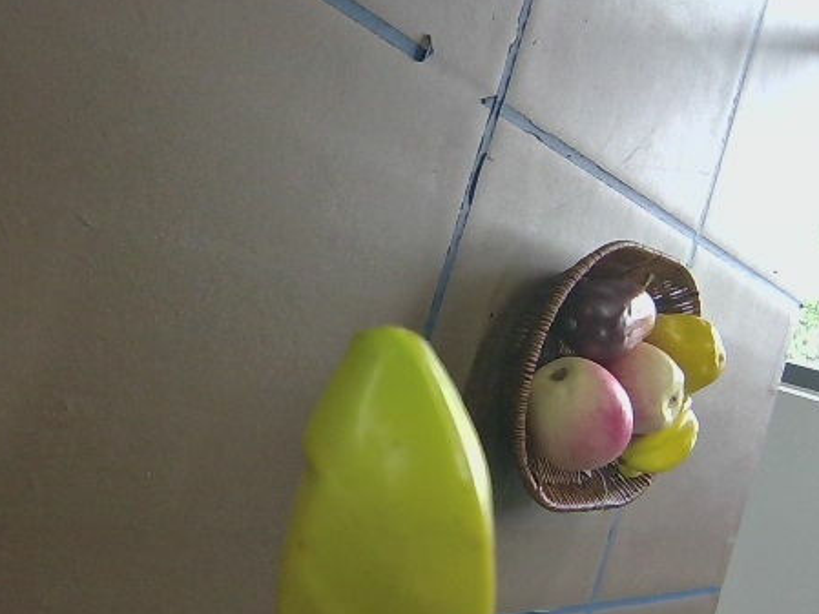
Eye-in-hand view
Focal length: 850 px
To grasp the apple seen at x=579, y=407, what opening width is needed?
About 0.077 metres.
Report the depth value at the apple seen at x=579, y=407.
Roughly 0.617 metres from the viewpoint.
